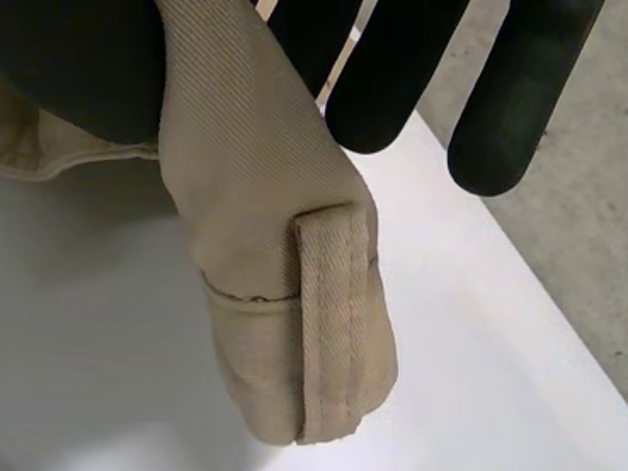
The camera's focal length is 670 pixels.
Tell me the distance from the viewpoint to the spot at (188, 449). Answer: Approximately 19.9 cm.
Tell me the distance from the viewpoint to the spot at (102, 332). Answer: Approximately 19.7 cm.
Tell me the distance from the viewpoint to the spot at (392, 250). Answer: Approximately 38.9 cm.
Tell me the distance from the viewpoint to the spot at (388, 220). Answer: Approximately 41.3 cm.
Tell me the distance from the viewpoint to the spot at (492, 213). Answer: Approximately 61.1 cm.
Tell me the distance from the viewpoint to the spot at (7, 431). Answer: Approximately 16.1 cm.
